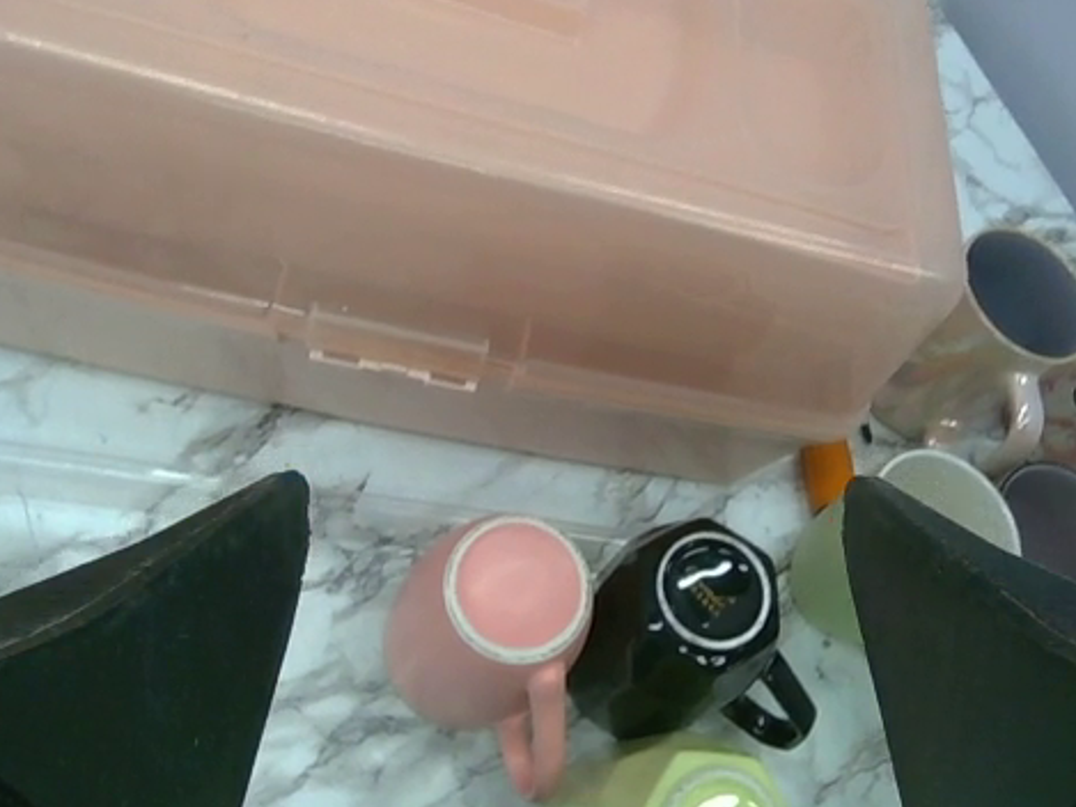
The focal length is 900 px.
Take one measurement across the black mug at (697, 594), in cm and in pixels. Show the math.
Actual span ≈ 8.4 cm
Opposite edges: (691, 720), (702, 521)
Span in pixels = √((702 - 691)² + (720 - 521)²) = 199 px
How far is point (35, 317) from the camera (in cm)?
38.0
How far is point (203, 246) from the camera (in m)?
0.32
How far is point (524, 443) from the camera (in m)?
0.46
